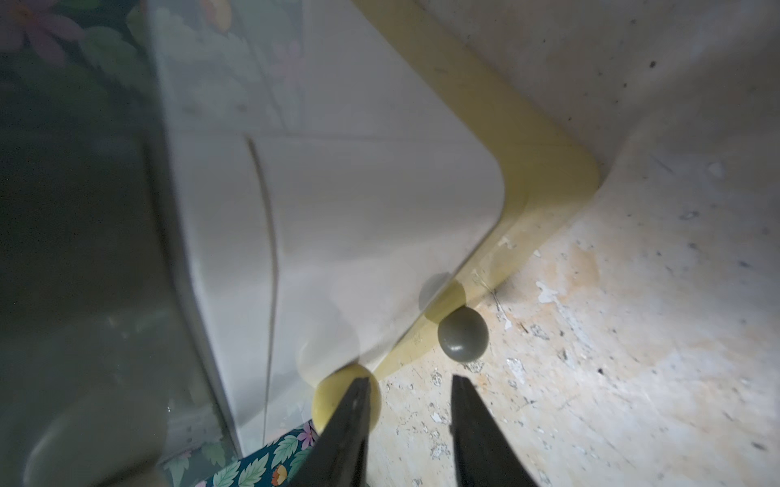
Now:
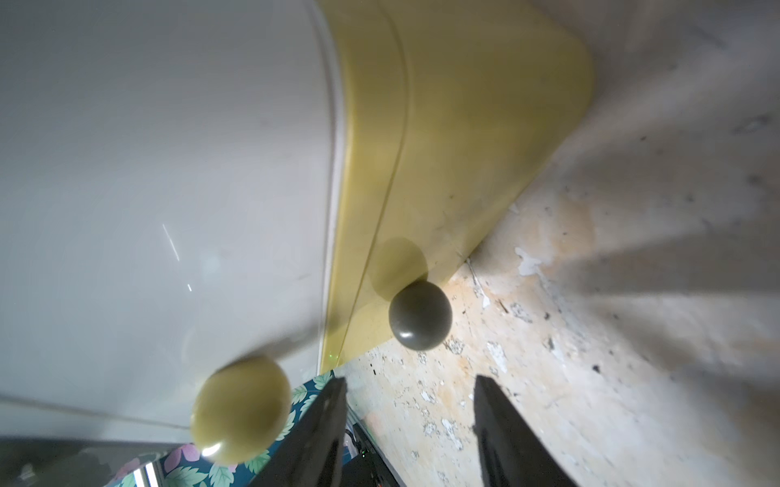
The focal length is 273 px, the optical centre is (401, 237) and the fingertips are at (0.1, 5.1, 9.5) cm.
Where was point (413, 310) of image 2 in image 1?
[462, 329]
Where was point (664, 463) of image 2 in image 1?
[651, 436]
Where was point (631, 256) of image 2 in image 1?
[623, 289]
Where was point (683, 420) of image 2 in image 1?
[662, 401]
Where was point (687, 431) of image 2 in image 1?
[665, 409]
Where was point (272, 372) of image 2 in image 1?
[360, 372]
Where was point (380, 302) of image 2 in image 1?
[430, 324]
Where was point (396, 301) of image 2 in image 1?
[445, 323]
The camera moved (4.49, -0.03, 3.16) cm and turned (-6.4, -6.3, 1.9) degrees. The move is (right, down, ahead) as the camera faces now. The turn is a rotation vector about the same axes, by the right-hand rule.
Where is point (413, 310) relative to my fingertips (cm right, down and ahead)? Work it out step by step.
Match in image 1: (462, 329)
Lens distortion: small
Corrected for the turn = (462, 329) rotated by (6.4, 6.3, -1.9) degrees = (495, 296)
Disparity in x = 495 − 413 = 82 px
Pixels from centre = 495 − 401 = 94 px
Depth = (focal length × move right − pixels from centre × move ahead) / disparity = (273 × 4.49 − 94 × 3.16) / 82 = (1225.77 − 297.04) / 82 = 928.73 / 82 = 11.3 cm
Right of the camera ≈ 0.5 cm
Down from the camera ≈ 2.8 cm
From the fingertips = (right, down, depth) − fingertips = (0.5, 2.8, 11.3) − (0.1, 5.1, 9.5) = (0.4, -2.3, 1.8) cm
Between the fingers? no
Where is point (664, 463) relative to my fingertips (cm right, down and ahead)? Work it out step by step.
Match in image 1: (651, 436)
Lens distortion: small
Corrected for the turn = (651, 436) rotated by (6.4, 6.3, -1.9) degrees = (697, 403)
Disparity in y = 403 − 463 = -60 px
Pixels from centre = 403 − 237 = 166 px
Depth = (focal length × move down − pixels from centre × move ahead) / disparity = (273 × (-0.03) − 166 × 3.16) / (-60) = (-8.19 − 524.56) / (-60) = -532.75 / (-60) = 8.9 cm
Right of the camera ≈ 8.6 cm
Down from the camera ≈ 6.9 cm
From the fingertips = (right, down, depth) − fingertips = (8.6, 6.9, 8.9) − (0.1, 5.1, 9.5) = (8.5, 1.8, -0.6) cm
Between the fingers? no
